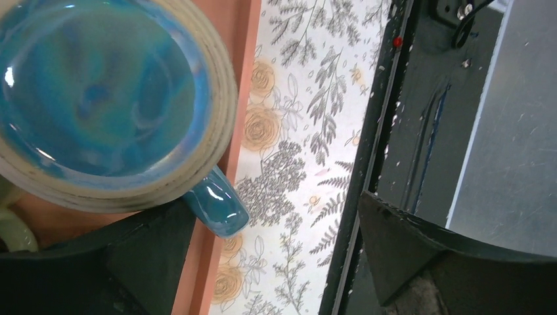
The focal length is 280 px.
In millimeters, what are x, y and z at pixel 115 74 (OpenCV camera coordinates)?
(-54, -28, 92)

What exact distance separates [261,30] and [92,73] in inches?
6.61

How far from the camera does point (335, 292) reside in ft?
1.018

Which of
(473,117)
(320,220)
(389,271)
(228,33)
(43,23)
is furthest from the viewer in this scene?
(473,117)

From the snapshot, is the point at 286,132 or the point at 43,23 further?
the point at 286,132

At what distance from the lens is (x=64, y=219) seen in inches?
7.60

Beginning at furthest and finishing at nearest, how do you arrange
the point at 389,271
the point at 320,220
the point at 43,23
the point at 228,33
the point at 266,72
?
the point at 320,220
the point at 266,72
the point at 228,33
the point at 389,271
the point at 43,23

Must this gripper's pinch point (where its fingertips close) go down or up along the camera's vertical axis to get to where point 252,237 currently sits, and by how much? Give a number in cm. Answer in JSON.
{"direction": "down", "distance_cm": 5.2}

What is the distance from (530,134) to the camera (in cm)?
37.7

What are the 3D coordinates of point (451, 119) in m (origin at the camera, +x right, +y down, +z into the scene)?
(0.196, -0.047, 0.320)

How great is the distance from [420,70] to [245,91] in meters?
0.202

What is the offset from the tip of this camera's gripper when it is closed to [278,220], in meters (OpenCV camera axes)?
(0.001, 0.039, 0.119)

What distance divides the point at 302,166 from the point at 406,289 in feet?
0.595

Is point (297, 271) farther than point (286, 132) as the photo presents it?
Yes

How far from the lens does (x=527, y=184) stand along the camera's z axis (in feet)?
1.294

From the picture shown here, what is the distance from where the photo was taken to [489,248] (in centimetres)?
7.6

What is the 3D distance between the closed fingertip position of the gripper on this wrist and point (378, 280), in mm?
62

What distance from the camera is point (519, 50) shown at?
1.116 feet

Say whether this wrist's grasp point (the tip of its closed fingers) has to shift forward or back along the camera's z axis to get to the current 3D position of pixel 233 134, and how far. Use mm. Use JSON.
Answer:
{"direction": "forward", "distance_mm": 52}

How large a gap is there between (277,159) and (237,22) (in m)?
0.116

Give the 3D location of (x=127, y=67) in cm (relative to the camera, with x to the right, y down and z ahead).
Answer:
(-5.0, -3.1, 9.2)

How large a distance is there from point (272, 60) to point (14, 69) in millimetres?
182

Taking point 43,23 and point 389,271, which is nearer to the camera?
point 43,23

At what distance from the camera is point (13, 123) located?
0.085m

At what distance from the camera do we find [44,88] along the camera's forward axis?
8.6 cm

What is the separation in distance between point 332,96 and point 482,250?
0.690ft

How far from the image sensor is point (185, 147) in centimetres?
10.0
